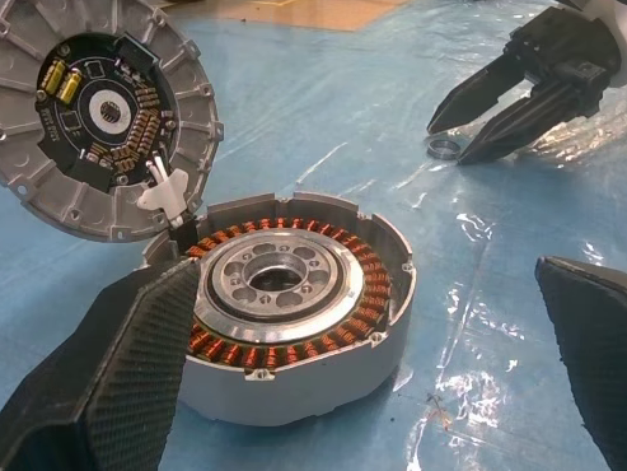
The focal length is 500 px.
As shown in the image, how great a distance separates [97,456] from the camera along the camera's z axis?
61 mm

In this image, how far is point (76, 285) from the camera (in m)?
0.214

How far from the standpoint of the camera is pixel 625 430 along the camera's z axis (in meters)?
0.075

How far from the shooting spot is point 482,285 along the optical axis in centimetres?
20.7

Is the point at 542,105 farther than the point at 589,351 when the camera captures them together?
Yes

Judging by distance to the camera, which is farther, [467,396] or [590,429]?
[467,396]

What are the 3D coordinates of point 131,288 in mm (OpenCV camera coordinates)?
(-29, 9, 81)

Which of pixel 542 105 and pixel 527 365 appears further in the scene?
pixel 542 105

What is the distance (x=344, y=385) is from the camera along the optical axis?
0.143m

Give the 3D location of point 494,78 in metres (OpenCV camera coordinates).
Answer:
(0.114, -0.099, 0.314)

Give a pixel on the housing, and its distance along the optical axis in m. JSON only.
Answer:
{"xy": [286, 313], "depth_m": 0.154}

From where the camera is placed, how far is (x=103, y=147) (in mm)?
171

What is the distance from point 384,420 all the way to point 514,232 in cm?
12.6

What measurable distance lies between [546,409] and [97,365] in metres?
0.141

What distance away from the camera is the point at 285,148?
0.323m

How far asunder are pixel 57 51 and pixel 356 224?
0.388 ft

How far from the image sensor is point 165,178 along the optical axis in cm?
18.4

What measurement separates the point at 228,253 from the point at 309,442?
68mm
